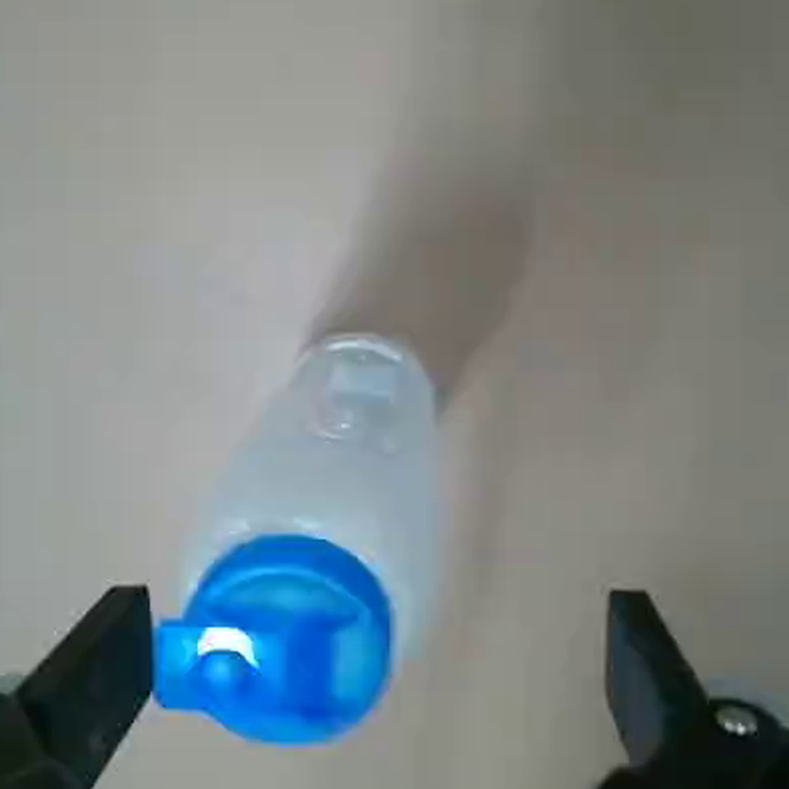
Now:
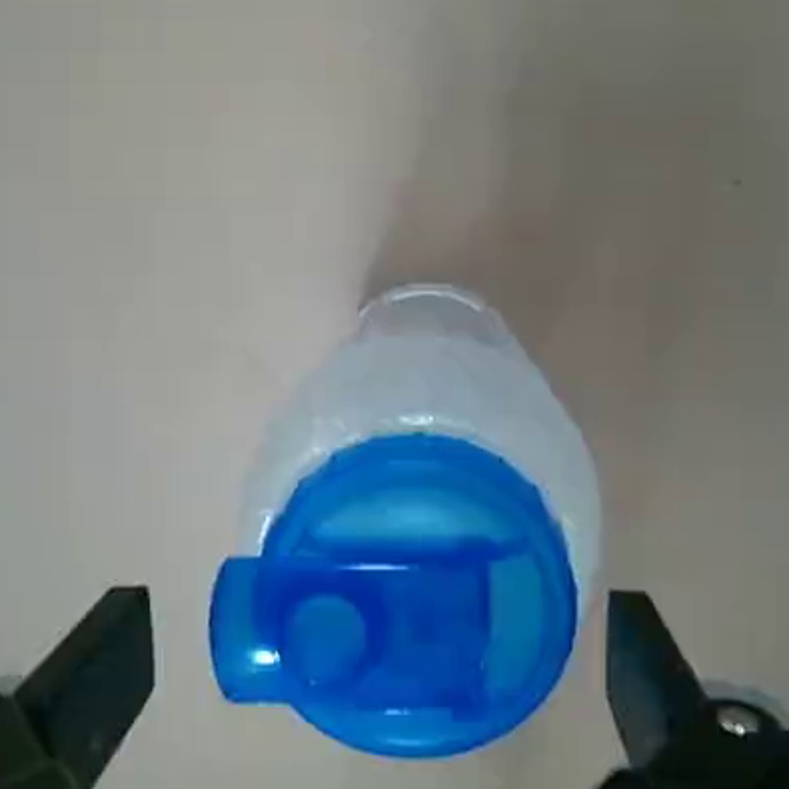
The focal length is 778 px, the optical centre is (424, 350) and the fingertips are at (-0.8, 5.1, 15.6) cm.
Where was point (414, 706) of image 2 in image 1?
[286, 714]
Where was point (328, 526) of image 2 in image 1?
[231, 600]
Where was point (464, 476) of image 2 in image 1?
[323, 571]
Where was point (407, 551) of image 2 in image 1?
[283, 619]
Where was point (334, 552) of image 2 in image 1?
[234, 619]
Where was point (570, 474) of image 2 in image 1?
[411, 554]
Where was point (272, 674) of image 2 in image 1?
[192, 697]
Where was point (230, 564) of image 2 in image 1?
[163, 626]
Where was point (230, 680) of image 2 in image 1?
[165, 701]
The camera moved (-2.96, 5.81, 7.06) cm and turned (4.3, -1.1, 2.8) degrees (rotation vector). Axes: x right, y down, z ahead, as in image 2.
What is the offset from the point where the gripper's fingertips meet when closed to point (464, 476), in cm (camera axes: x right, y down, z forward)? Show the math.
Match in image 1: (323, 571)
Lens distortion: small
With the camera's turn undone = (323, 571) rotated by (-4.3, 1.1, -2.8) degrees = (348, 639)
Parallax in y = 639 - 476 = 163 px
Pixels from centre = 639 - 350 = 289 px
Depth = (focal length × move down - pixels from centre × move ahead) / parallax = (778 × 5.81 - 289 × 7.06) / 163 = (4520.18 - 2040.34) / 163 = 2479.84 / 163 = 15.2 cm
Right of the camera = (x - centre x) × depth / focal length = (464 - 424) × 15.2 / 778 = 0.8 cm
Down from the camera = (y - centre y) × depth / focal length = (476 - 350) × 15.2 / 778 = 2.5 cm
From the fingertips = (right, down, depth) - fingertips = (0.8, 2.5, 15.2) - (-0.8, 5.1, 15.6) = (1.6, -2.6, -0.4) cm
Between the fingers? no
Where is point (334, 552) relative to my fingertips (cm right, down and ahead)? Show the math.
Match in image 1: (234, 619)
Lens distortion: small
With the camera's turn undone = (234, 619) rotated by (-4.3, 1.1, -2.8) degrees = (259, 694)
Parallax in y = 694 - 552 = 142 px
Pixels from centre = 694 - 350 = 344 px
Depth = (focal length × move down - pixels from centre × move ahead) / parallax = (778 × 5.81 - 344 × 7.06) / 142 = (4520.18 - 2428.64) / 142 = 2091.54 / 142 = 14.7 cm
Right of the camera = (x - centre x) × depth / focal length = (334 - 424) × 14.7 / 778 = -1.7 cm
Down from the camera = (y - centre y) × depth / focal length = (552 - 350) × 14.7 / 778 = 3.8 cm
From the fingertips = (right, down, depth) - fingertips = (-1.7, 3.8, 14.7) - (-0.8, 5.1, 15.6) = (-0.9, -1.3, -0.9) cm
Between the fingers? maybe
